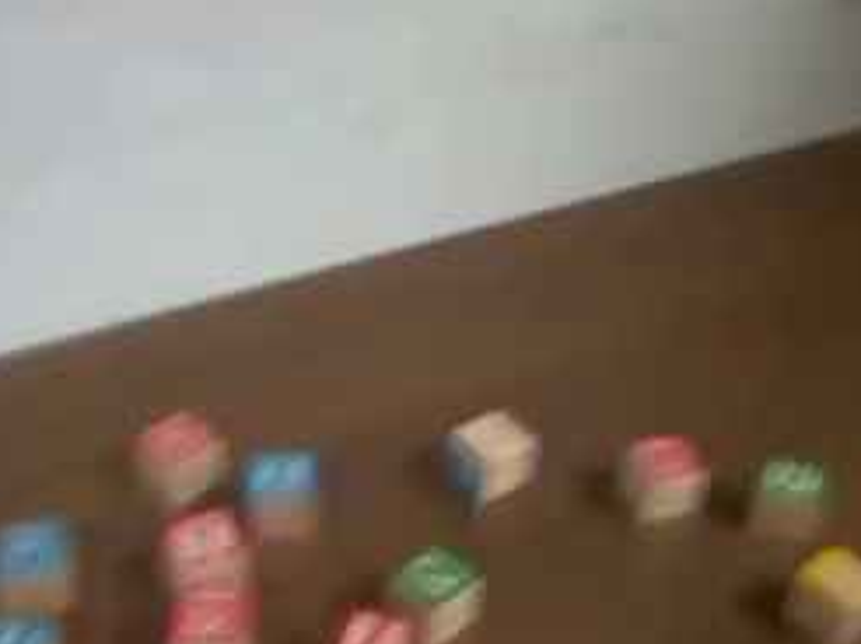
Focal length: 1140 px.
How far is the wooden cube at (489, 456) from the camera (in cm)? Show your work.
True size: about 4.9 cm
Edge pixels: (449, 477), (533, 434)
Size in the image = sqrt((533 - 449)^2 + (477 - 434)^2) = 94 px
Depth = focal length * true size / size in the image = 1140 * 4.9 / 94 = 59.4 cm
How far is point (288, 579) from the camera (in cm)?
54.3
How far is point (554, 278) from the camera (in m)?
0.772
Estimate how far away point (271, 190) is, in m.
0.687
